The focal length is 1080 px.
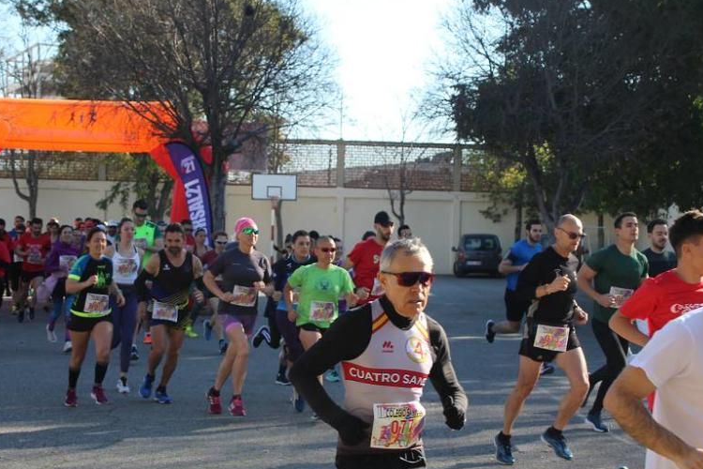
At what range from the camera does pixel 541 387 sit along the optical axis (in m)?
12.6

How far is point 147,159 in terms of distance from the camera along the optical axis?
40869mm

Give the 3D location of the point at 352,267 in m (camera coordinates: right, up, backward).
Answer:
(0.02, -0.42, -13.62)

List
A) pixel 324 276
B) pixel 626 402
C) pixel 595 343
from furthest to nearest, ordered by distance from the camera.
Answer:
pixel 595 343 > pixel 324 276 > pixel 626 402

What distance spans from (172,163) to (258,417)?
1472 cm

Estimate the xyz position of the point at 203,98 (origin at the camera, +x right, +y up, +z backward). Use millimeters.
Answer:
(-3658, 3379, -26846)

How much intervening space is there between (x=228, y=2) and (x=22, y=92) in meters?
15.5

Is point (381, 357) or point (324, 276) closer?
point (381, 357)

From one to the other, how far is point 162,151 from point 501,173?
22427 millimetres

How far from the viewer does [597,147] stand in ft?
85.7

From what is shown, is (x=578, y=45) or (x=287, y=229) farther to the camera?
(x=287, y=229)

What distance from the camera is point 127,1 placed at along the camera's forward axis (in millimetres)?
26615

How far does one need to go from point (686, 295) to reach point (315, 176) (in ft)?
134

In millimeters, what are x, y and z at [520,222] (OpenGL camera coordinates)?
(7408, 513, -46990)

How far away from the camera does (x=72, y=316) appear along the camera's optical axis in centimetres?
1067

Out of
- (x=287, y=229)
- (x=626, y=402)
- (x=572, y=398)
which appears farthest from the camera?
(x=287, y=229)

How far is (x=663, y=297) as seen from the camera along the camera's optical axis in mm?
6376

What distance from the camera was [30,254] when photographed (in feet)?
67.9

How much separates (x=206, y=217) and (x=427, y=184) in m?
25.3

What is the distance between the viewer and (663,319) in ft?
21.0

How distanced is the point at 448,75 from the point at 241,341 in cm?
1797

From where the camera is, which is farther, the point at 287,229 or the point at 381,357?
the point at 287,229

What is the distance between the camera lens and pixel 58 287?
1736cm
